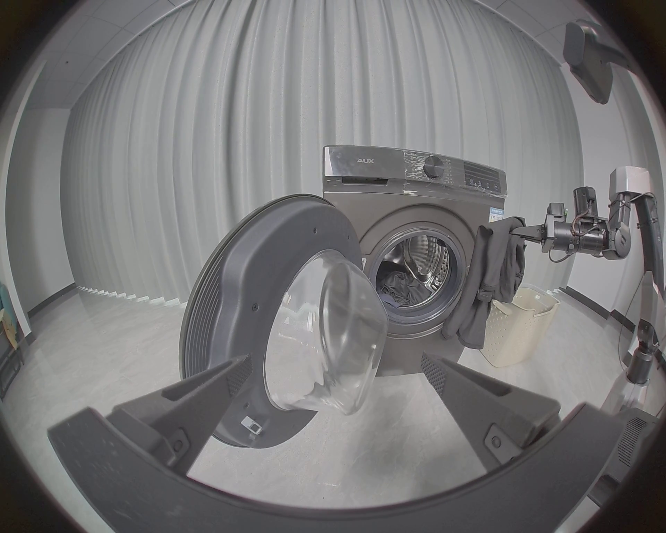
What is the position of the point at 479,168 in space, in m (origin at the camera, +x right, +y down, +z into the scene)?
(0.442, -0.295, 0.411)

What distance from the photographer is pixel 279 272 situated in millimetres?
194

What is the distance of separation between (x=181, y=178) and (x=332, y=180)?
1.075 m

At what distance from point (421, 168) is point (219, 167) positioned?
1.019 m

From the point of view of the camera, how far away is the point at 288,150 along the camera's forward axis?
0.859 m

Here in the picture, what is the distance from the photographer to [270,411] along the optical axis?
0.649 feet

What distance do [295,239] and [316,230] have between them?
46 millimetres

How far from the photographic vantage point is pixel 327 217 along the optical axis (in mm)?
268

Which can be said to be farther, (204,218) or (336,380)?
(204,218)

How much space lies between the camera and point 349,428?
0.489 m

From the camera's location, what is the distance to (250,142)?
2.710 feet

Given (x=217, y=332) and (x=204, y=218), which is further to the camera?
(x=204, y=218)

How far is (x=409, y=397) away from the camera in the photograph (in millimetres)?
586

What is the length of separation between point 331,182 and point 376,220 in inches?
6.21

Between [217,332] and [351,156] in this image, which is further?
[351,156]

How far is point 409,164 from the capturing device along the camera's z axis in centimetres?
42.0

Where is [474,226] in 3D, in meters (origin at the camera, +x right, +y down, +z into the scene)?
(0.441, -0.122, 0.468)
